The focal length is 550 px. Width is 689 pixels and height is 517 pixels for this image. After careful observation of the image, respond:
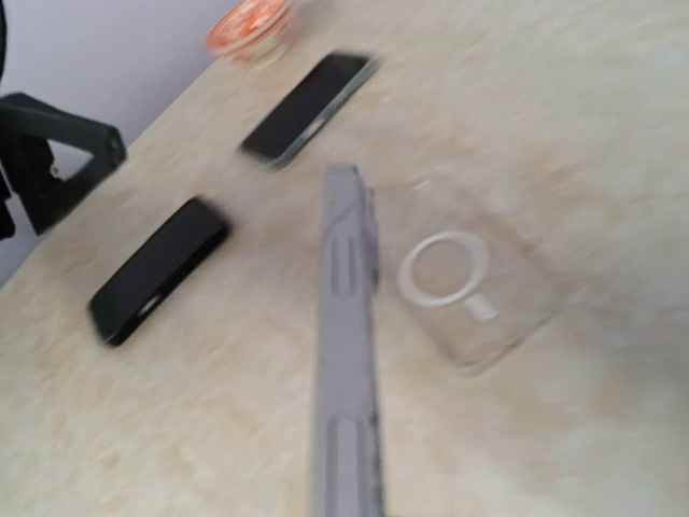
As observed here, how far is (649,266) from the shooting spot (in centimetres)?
28.1

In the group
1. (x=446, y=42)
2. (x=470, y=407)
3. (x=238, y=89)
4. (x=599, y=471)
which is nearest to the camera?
(x=599, y=471)

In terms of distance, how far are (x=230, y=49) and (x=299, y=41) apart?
0.095m

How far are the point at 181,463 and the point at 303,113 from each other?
1.079ft

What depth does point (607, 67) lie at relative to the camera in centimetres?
38.2

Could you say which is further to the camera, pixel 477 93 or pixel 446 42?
pixel 446 42

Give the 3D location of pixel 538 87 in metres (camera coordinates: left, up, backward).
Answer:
(-0.155, 0.133, -0.403)

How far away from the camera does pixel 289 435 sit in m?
0.325

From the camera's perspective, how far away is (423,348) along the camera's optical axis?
1.047 feet

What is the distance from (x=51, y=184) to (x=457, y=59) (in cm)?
36.5

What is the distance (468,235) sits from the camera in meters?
0.353

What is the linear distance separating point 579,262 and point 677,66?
0.185m

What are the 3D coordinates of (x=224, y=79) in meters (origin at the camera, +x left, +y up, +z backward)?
(0.146, 0.229, -0.674)

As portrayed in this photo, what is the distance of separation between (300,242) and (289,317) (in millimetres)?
67

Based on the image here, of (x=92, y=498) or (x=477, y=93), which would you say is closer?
(x=92, y=498)

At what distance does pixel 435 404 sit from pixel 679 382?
0.128 m

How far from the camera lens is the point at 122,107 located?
0.705 m

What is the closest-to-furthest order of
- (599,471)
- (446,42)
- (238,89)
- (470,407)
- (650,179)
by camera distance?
(599,471), (470,407), (650,179), (446,42), (238,89)

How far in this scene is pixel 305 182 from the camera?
1.528 feet

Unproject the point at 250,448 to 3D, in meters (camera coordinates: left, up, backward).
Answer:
(0.056, -0.119, -0.332)

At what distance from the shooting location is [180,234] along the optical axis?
484mm

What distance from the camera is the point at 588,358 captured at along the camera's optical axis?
0.269 meters

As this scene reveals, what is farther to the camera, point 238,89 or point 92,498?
point 238,89
